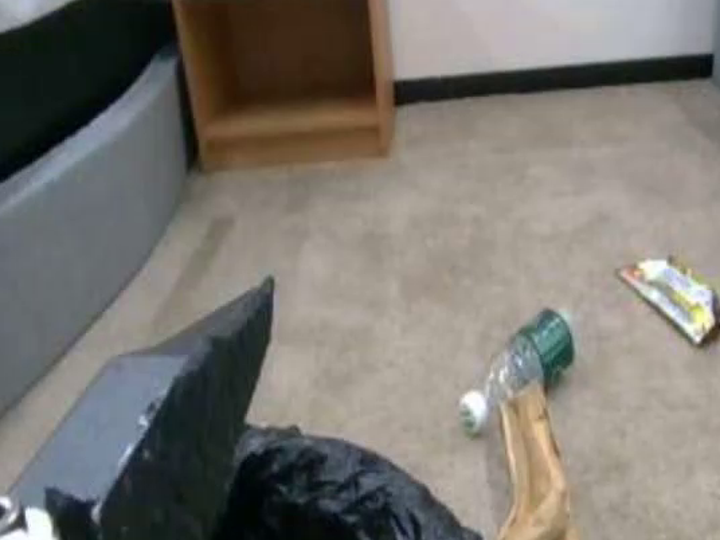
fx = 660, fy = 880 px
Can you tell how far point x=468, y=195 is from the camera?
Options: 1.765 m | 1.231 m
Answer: 1.231 m
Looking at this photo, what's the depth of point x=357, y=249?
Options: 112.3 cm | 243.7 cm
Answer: 112.3 cm
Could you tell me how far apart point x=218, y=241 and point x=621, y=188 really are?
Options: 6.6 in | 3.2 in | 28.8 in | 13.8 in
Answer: 28.8 in
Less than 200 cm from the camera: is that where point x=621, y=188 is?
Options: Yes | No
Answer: Yes
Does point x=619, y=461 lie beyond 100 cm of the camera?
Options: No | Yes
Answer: No
